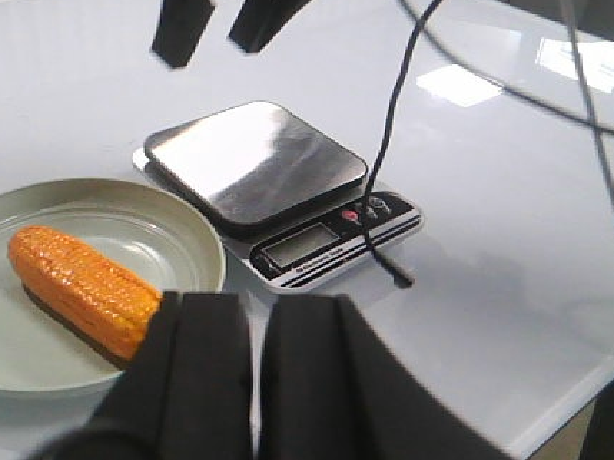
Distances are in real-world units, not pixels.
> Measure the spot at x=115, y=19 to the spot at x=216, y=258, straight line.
The 3D distance between the spot at x=115, y=19 and the spot at x=216, y=258 comes to 49.6 centimetres.
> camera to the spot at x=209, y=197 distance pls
The estimated depth of the spot at x=209, y=197 from the camera is 49.8 centimetres.
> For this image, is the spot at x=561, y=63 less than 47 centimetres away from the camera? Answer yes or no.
no
